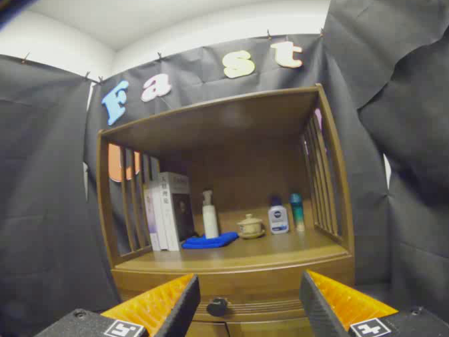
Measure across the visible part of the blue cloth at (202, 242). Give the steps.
Real size ≈ 17.0 cm
Edge pixels: (182, 245), (237, 237)
Size in the image = √((237 − 182)² + (245 − 237)²) = 56 px
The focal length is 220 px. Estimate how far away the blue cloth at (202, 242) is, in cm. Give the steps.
Depth = focal length × real size / size in the image = 220 × 17.0 / 56 = 66.8 cm
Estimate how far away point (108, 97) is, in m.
1.245
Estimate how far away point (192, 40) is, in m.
1.355
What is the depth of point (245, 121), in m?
0.548
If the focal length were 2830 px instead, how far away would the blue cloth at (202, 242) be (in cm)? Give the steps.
Depth = focal length × real size / size in the image = 2830 × 17.0 / 56 = 859.1 cm
